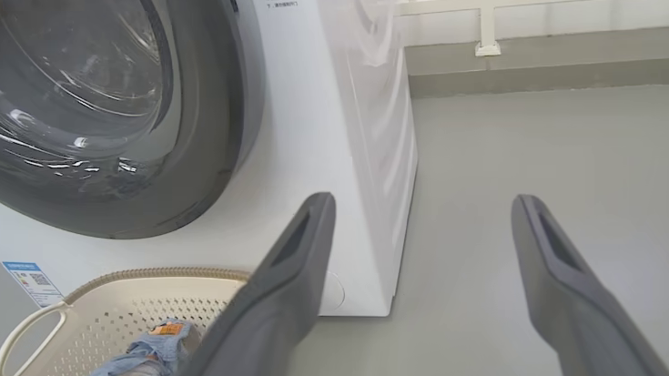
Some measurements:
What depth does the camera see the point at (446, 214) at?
80.0 centimetres
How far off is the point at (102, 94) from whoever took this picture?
57.7 centimetres
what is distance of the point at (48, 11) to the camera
52.0 centimetres
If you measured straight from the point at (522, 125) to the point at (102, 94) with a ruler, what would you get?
81.3 centimetres
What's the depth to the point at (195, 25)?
38.3 centimetres
